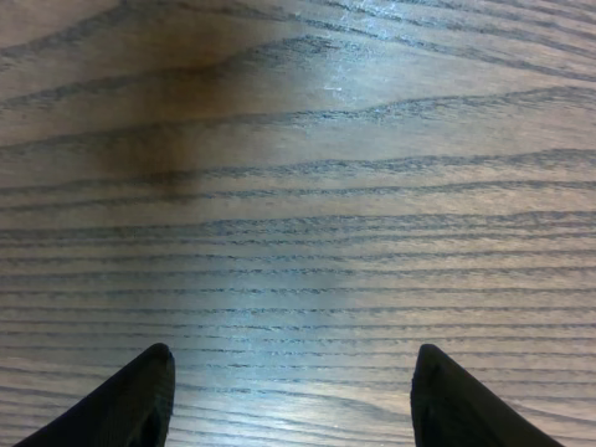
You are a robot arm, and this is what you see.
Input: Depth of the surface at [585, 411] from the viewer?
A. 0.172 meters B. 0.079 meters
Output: A
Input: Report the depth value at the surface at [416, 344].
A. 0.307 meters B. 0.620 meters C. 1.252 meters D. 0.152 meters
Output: D
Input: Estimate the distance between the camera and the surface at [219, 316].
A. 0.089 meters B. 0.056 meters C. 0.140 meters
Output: C
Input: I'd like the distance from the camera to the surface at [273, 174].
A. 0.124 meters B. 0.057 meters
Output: A
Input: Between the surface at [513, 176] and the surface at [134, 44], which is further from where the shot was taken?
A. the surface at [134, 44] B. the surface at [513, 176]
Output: B
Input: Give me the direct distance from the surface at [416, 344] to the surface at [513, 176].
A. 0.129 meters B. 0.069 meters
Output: B
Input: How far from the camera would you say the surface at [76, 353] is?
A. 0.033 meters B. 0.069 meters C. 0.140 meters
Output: C
